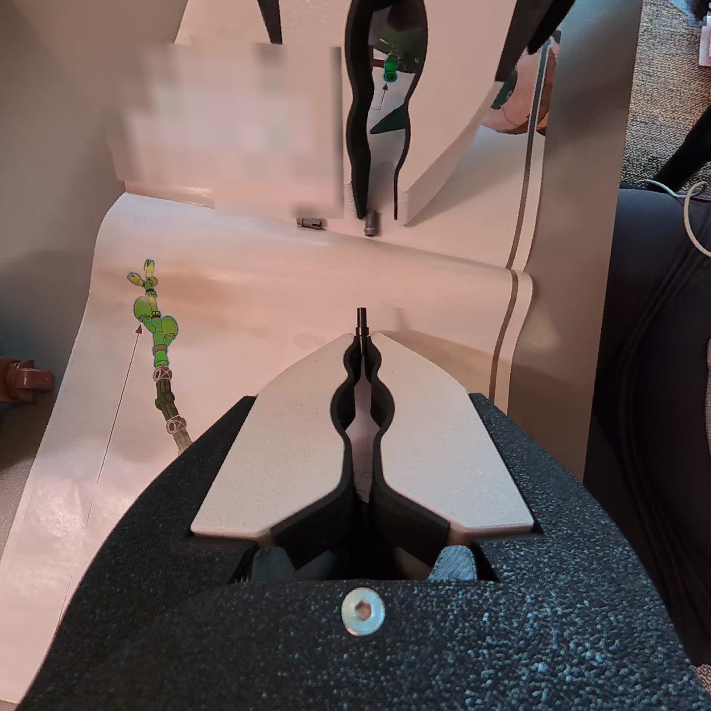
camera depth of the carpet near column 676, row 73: 37.6 in.
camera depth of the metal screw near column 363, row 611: 2.0 in.
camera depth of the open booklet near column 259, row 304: 6.0 in.
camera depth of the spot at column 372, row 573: 5.2 in.
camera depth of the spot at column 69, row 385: 5.8 in.
